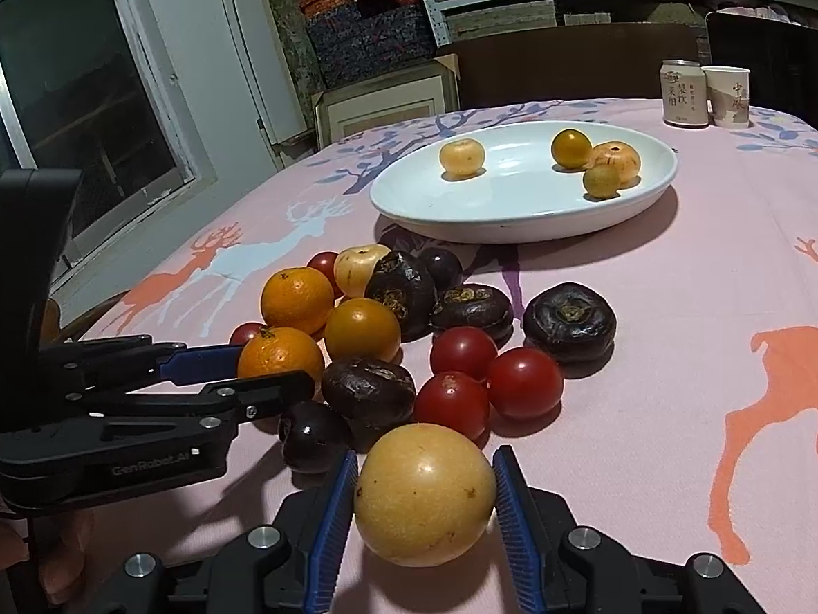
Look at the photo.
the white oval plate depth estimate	12.6 in.
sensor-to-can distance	15.2 in.
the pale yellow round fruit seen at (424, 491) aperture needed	1.4 in.
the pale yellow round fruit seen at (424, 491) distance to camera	4.0 in.
